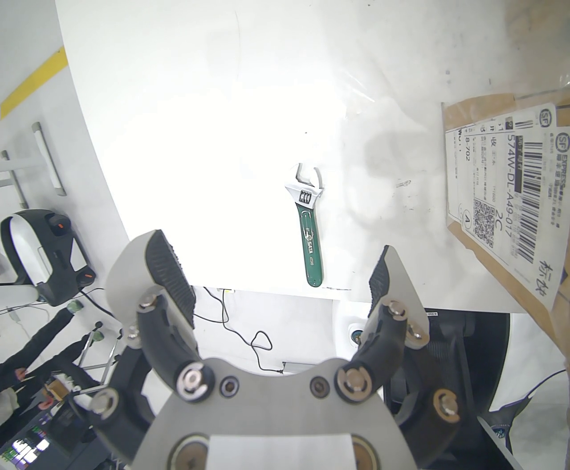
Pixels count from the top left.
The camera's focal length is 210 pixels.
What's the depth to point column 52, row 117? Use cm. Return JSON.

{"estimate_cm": 116.3}

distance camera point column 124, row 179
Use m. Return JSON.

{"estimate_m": 0.328}

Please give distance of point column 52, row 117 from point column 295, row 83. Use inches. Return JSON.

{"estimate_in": 70.0}

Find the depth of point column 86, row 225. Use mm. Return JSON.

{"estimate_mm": 1433}

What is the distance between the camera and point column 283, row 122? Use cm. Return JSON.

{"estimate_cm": 22.3}

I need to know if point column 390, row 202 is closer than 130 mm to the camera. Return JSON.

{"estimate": false}

